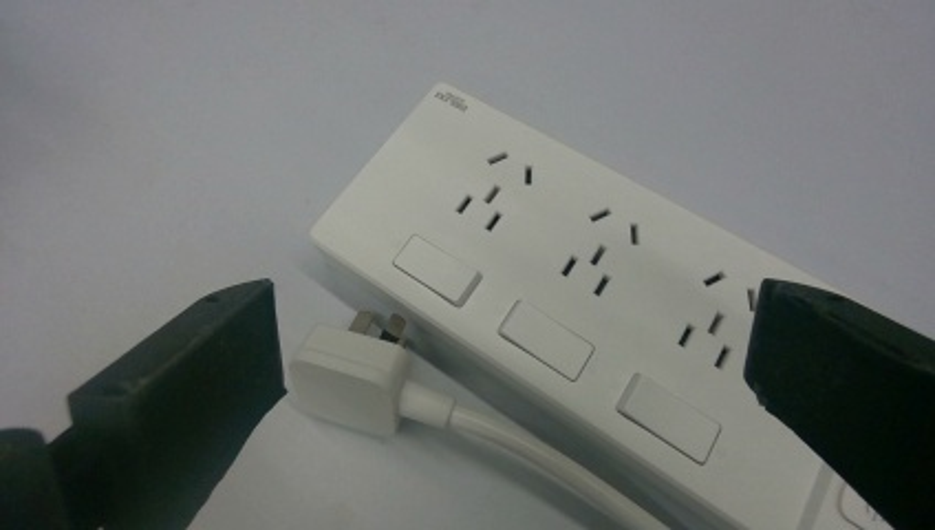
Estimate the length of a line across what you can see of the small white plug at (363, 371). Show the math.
Physical span: about 3.4 cm
Opposite edges: (293, 358), (404, 379)
Apparent span = sqrt((404 - 293)^2 + (379 - 358)^2) = 113 px
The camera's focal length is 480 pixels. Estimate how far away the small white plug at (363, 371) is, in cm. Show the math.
Depth = focal length * physical span / apparent span = 480 * 3.4 / 113 = 14.4 cm
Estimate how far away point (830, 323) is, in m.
0.073
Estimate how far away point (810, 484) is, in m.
0.140
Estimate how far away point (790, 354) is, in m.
0.080
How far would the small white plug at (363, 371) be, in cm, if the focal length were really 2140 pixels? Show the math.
Depth = focal length * physical span / apparent span = 2140 * 3.4 / 113 = 64.4 cm
